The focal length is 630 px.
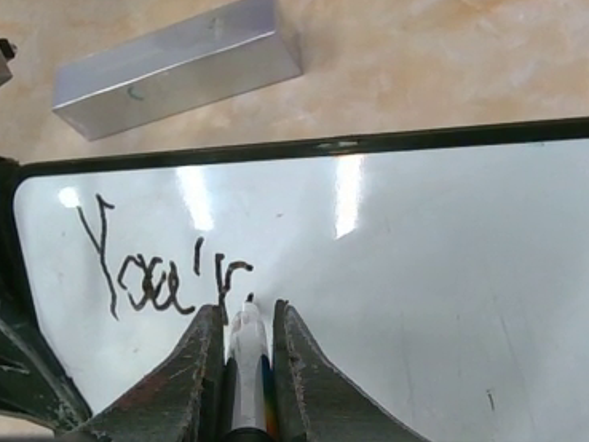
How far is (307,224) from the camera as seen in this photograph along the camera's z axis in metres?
0.204

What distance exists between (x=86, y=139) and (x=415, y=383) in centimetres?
33.2

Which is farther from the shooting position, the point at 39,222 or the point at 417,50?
the point at 417,50

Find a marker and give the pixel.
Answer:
[248, 356]

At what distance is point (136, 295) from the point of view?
0.783ft

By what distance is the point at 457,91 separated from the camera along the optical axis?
0.360 meters

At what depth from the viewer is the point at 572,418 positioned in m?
0.186

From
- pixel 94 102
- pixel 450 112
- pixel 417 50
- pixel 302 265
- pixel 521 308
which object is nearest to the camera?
pixel 521 308

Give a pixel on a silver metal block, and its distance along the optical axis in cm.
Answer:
(177,63), 39.2 cm

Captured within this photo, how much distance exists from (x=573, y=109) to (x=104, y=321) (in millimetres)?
256

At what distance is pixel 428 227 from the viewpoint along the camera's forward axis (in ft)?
0.619

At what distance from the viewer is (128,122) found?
1.432 ft

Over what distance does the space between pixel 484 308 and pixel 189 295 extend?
10.4cm

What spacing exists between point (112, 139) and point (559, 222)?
0.347m

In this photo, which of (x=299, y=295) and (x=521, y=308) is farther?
(x=299, y=295)

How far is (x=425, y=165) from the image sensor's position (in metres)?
0.185

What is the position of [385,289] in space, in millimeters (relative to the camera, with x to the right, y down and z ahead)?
(29, 22, 199)

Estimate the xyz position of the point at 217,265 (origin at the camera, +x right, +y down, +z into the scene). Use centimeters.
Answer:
(-2.7, 1.6, 22.1)

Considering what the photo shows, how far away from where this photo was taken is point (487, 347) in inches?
7.49
